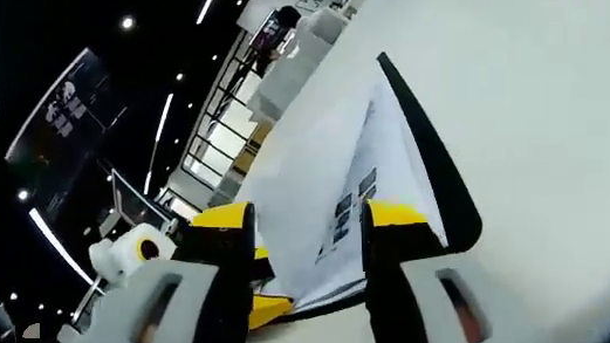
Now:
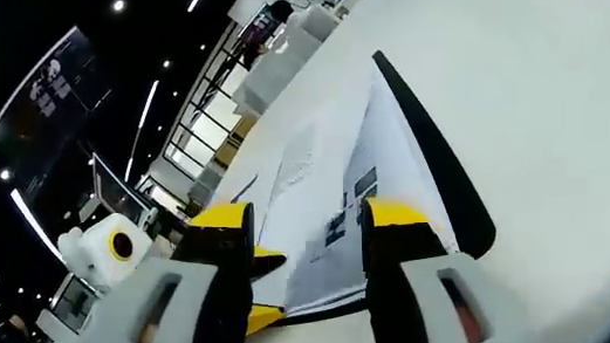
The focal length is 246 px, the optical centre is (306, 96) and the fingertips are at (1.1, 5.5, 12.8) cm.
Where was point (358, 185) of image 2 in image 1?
[362, 185]
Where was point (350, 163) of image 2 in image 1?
[353, 163]
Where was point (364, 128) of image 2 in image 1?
[368, 129]
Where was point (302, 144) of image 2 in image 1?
[313, 148]
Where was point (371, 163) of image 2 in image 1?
[373, 163]
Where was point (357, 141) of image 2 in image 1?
[360, 141]
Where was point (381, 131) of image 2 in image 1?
[382, 132]
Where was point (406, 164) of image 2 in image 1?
[404, 164]
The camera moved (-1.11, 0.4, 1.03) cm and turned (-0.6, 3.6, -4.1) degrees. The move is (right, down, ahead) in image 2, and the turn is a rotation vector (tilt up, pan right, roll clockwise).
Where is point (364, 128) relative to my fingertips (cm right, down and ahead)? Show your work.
In image 1: (368, 129)
Lens distortion: small
Without the rotation = (368, 129) rotated by (0.6, -3.6, 4.1) degrees = (349, 130)
Parallax in x = 349 - 364 = -15 px
Pixels from centre = 349 - 306 = 43 px
Depth = (focal length * move right - pixels from centre * move ahead) / parallax = (246 * (-1.11) - 43 * 1.03) / (-15) = (-273.06 - 44.29) / (-15) = -317.35 / (-15) = 21.2 cm
Right of the camera = (x - centre x) * depth / focal length = (364 - 306) * 21.2 / 246 = 5.0 cm
Down from the camera = (y - centre y) * depth / focal length = (128 - 96) * 21.2 / 246 = 2.8 cm
From the fingertips = (right, down, depth) - fingertips = (5.0, 2.8, 21.2) - (1.1, 5.5, 12.8) = (3.9, -2.7, 8.4) cm
Between the fingers? no
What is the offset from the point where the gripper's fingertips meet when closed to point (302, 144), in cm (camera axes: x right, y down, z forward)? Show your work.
In image 1: (313, 148)
Lens distortion: small
Without the rotation = (313, 148) rotated by (0.6, -3.6, 4.1) degrees = (294, 145)
Parallax in x = 294 - 302 = -8 px, too small to triangulate
Depth ~ 33.2 cm
Right of the camera = (x - centre x) * depth / focal length = (302 - 306) * 33.2 / 246 = -0.5 cm
Down from the camera = (y - centre y) * depth / focal length = (144 - 96) * 33.2 / 246 = 6.5 cm
From the fingertips = (right, down, depth) - fingertips = (-0.5, 6.5, 33.2) - (1.1, 5.5, 12.8) = (-1.6, 1.0, 20.4) cm
Between the fingers? no
